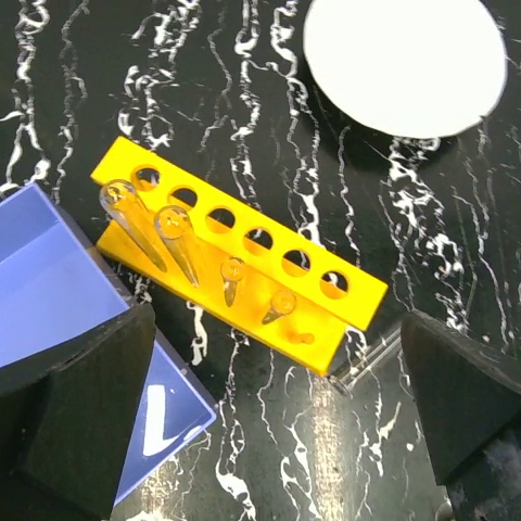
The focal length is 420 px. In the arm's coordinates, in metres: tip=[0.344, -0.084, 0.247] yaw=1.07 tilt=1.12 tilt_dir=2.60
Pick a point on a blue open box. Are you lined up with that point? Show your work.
Blue open box: at (24, 282)
Going straight down, the gripper lands at: (254, 352)
Gap right in the picture ≈ -0.204 m
Gap up in the picture ≈ 0.055 m
Picture right, in the arm's axes = (cos(yaw), sin(yaw)) = (cos(1.07), sin(1.07)) = (0.480, 0.877)
Picture up, in the arm's axes = (-sin(yaw), cos(yaw)) = (-0.877, 0.480)
Move = gap right * picture right + gap up * picture up = -0.204 * (0.480, 0.877) + 0.055 * (-0.877, 0.480) = (-0.146, -0.153) m
Goal = tip + move = (0.344, -0.084) + (-0.146, -0.153) = (0.198, -0.237) m
Distance to move = sqrt((-0.146)^2 + (-0.153)^2) = 0.211 m
Lined up (within 0.02 m)? 0.211 >= 0.02, so no
